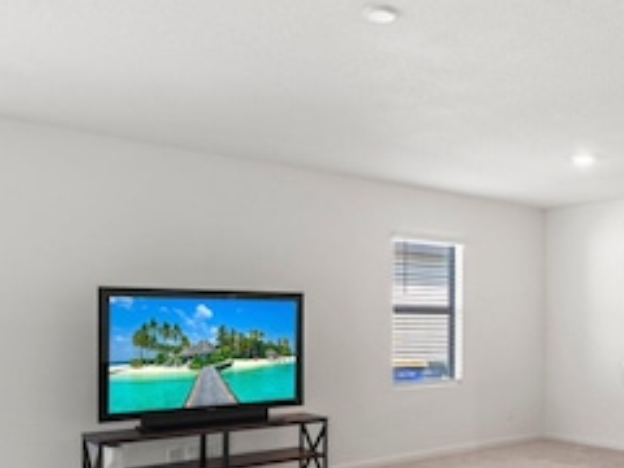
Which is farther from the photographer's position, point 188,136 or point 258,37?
point 188,136

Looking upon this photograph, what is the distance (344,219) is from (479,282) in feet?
5.30

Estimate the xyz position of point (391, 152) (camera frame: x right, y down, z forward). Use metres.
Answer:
(0.57, -0.55, 5.43)

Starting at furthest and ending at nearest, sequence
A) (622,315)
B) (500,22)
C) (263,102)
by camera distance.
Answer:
(622,315) → (263,102) → (500,22)

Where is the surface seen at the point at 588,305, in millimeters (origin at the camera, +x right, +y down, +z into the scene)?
(2676, 680, 7156)

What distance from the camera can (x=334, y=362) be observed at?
6142mm

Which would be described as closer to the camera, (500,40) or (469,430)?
(500,40)

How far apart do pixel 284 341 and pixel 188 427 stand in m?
0.90

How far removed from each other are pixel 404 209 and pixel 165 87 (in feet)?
9.55

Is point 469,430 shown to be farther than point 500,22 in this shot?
Yes

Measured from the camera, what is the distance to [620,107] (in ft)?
13.4

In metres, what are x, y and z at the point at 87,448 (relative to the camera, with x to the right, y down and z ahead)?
(-1.30, 1.29, 4.85)

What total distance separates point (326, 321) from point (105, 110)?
2298 millimetres

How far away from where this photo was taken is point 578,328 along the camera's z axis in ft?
23.7

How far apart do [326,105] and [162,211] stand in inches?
65.5

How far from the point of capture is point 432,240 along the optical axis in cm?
686

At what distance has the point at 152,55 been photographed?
148 inches

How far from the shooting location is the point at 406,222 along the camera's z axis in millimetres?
6669

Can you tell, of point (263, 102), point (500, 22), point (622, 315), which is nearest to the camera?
point (500, 22)

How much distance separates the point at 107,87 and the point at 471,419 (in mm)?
4337

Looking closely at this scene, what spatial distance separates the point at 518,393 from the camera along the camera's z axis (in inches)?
288

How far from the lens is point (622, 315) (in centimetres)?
683

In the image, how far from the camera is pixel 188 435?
4.87 metres
